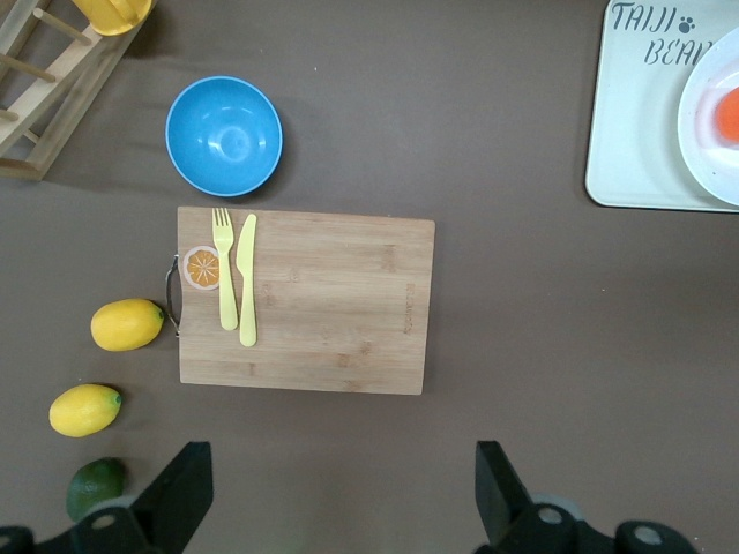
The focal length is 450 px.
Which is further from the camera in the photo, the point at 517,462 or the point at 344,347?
the point at 517,462

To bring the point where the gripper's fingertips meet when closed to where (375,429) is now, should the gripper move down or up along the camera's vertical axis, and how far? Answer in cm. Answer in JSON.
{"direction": "down", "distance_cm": 14.7}

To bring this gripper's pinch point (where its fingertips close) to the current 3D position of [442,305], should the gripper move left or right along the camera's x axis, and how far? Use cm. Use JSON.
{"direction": "right", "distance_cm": 10.4}

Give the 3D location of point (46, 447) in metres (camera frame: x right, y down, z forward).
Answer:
(-0.461, 0.233, 0.626)

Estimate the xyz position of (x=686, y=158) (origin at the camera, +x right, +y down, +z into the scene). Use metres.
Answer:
(0.408, -0.161, 0.578)

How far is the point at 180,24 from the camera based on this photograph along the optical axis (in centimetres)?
54.5

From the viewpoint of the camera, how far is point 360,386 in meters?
0.61

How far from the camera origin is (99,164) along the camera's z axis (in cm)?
56.8

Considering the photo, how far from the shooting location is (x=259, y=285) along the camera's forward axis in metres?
0.58

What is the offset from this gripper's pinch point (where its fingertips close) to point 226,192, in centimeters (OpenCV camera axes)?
(-16.7, -17.1, 37.6)

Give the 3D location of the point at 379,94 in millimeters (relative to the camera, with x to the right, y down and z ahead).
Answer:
(8, -237, 564)

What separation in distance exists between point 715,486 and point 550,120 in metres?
0.58

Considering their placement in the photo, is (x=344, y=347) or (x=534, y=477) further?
(x=534, y=477)

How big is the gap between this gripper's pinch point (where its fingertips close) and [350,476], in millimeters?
524

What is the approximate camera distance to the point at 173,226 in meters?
0.58

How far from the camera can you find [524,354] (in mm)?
619

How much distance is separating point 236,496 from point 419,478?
267 millimetres

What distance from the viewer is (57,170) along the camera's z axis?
0.57m

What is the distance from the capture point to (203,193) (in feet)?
1.89

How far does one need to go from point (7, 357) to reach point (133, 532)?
0.67 m

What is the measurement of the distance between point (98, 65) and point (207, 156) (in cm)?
16.2

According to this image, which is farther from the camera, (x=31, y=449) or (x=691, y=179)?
(x=31, y=449)

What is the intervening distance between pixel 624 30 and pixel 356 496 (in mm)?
719

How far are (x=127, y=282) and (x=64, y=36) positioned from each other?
0.31m

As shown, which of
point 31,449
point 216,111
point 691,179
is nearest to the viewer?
point 216,111

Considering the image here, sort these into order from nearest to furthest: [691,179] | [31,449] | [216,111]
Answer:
1. [216,111]
2. [691,179]
3. [31,449]

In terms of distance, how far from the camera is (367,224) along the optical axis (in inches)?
22.68
